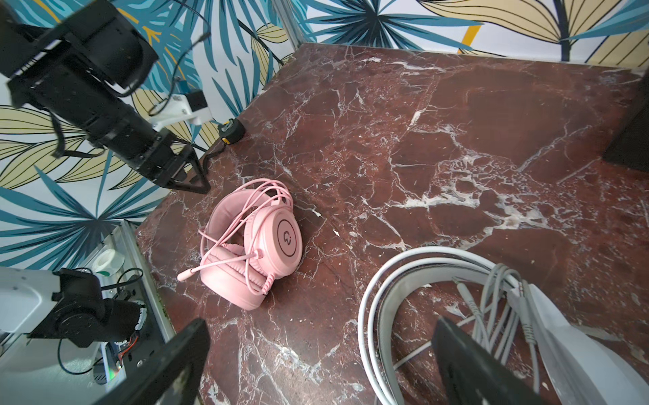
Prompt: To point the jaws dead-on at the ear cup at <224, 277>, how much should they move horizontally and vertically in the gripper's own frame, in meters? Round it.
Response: Move 0.12m left and 0.13m down.

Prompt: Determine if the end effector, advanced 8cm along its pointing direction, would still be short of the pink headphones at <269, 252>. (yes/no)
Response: yes

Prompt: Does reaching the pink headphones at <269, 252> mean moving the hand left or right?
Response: From what I can see, left.

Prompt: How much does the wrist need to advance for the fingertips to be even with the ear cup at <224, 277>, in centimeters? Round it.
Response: Approximately 16cm.

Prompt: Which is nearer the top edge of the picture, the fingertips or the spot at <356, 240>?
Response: The spot at <356, 240> is nearer the top of the picture than the fingertips.

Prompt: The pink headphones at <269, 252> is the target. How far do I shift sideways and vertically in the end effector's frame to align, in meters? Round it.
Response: The gripper should go 0.06m left and 0.10m down.

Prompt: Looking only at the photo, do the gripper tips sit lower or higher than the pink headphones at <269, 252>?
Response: The gripper tips are lower in the photo.

